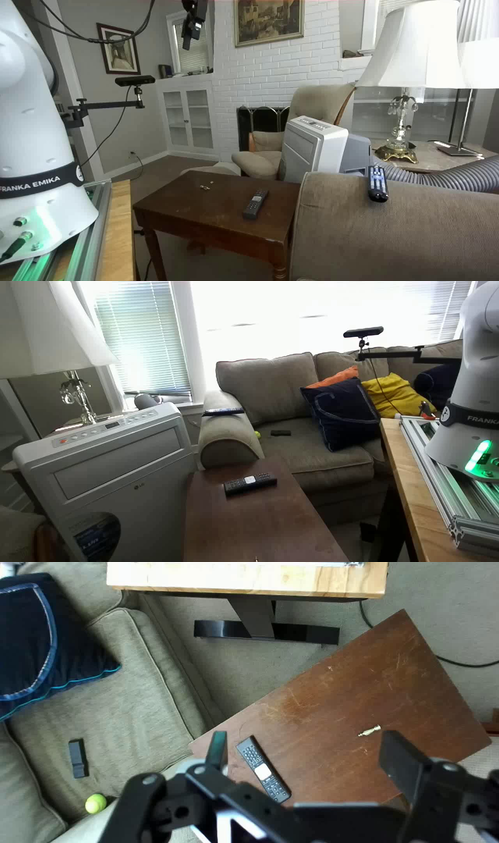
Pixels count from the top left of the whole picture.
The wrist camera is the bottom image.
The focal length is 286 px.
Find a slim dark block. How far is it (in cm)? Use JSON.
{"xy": [78, 758], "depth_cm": 95.0}
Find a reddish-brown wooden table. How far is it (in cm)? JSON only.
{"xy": [331, 699], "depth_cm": 73.5}
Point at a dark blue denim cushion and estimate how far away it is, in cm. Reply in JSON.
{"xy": [24, 648], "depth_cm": 77.2}
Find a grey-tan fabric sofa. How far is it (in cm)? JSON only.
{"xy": [116, 706], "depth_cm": 94.1}
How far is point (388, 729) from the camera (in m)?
0.719
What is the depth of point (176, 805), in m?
0.111
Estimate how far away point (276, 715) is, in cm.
75.7
